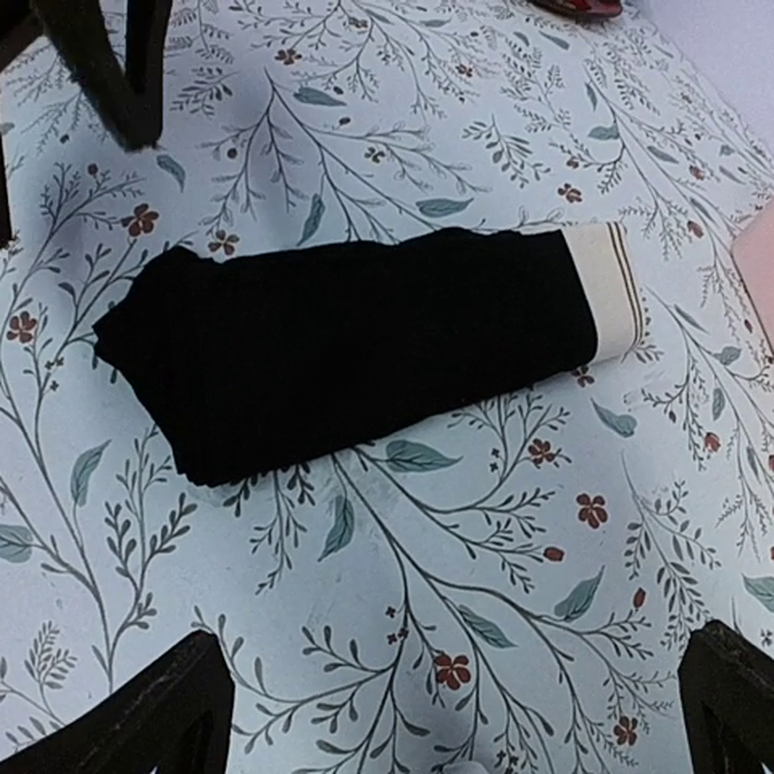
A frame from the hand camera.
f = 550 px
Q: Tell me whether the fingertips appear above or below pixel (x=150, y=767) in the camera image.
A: In the camera image, the fingertips are above pixel (x=150, y=767).
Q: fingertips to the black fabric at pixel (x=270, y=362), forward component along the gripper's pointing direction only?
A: About 0.121 meters, forward only.
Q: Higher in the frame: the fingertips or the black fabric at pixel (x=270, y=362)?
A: The black fabric at pixel (x=270, y=362) is higher in the frame.
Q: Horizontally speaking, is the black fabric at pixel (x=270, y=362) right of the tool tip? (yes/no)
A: no
